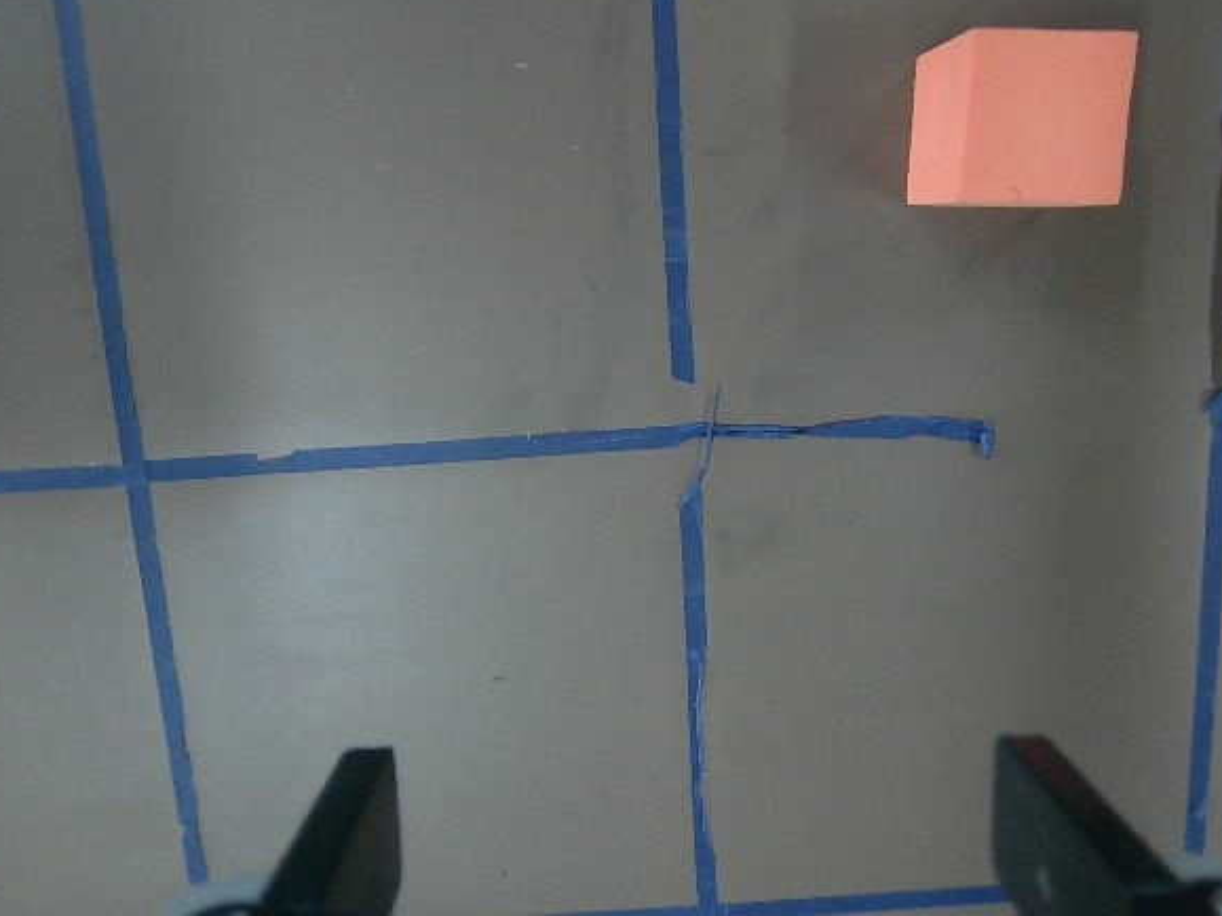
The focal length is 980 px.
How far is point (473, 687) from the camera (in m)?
0.455
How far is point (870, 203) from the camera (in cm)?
41.4
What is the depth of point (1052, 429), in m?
0.434
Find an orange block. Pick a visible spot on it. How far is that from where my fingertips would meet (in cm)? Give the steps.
Where the fingertips would meet: at (689, 765), depth ≈ 16.0 cm
Orange block: at (1024, 121), depth ≈ 34.8 cm
Forward = object depth - fingertip depth = 34.8 - 16.0 = 18.8 cm
Right of the fingertips ≈ 13.4 cm
Down from the fingertips ≈ -16.2 cm
Distance = sqrt(forward^2 + right^2 + down^2) = sqrt(18.8^2 + 13.4^2 + (-16.2)^2) = 28.2 cm
